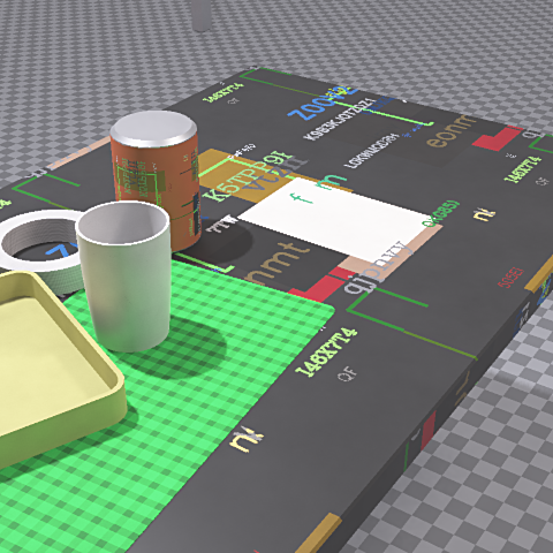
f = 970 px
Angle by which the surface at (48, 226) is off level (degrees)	90
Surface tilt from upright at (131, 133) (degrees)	89
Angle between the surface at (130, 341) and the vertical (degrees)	6
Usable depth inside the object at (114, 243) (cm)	9.1
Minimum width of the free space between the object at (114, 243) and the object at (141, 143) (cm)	7.8
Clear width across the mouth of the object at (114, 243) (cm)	6.5
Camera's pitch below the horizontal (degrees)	32
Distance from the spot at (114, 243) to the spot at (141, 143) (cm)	9.8
